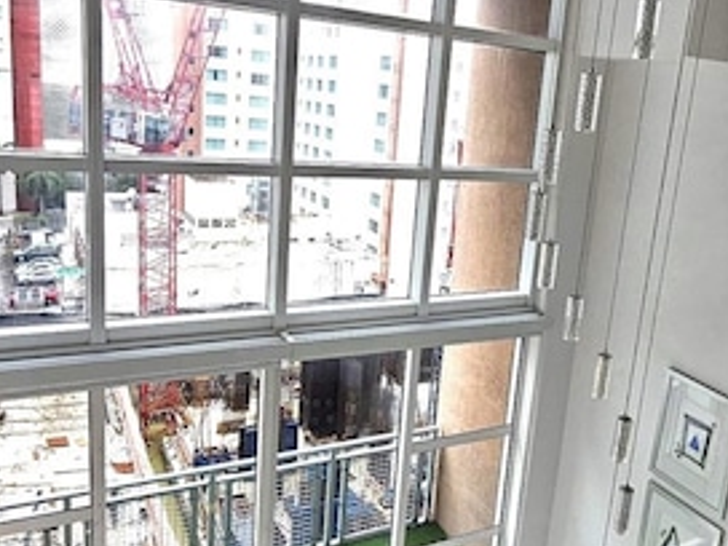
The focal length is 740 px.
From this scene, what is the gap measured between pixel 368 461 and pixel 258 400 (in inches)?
45.4

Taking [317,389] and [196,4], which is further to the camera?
[317,389]

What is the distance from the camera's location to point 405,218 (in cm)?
445

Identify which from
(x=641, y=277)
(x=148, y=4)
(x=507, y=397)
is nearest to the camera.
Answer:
(x=148, y=4)

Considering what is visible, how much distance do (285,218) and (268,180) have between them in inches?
8.5

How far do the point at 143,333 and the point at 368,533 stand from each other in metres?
2.54

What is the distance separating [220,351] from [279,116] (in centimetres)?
124

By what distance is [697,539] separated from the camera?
3885mm

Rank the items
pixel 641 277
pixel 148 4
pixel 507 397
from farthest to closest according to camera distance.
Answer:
pixel 507 397, pixel 641 277, pixel 148 4

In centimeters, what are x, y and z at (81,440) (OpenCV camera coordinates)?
(-137, 82, 387)

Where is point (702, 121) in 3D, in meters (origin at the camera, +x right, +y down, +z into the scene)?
(1.85, -0.82, 3.81)

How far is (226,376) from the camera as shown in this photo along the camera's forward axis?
13.5 feet

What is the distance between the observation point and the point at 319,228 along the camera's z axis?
417 centimetres

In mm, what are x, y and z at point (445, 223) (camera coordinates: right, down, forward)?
(533, -317, 4610)

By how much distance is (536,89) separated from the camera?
4594mm

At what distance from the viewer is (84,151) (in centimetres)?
351

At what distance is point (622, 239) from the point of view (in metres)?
4.41

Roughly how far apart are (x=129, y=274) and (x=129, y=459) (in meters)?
1.02

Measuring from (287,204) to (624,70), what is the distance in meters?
2.22

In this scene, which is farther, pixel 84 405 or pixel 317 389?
pixel 317 389

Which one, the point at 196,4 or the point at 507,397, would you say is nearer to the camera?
the point at 196,4

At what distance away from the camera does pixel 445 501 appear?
571 cm

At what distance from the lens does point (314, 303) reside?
14.1 feet
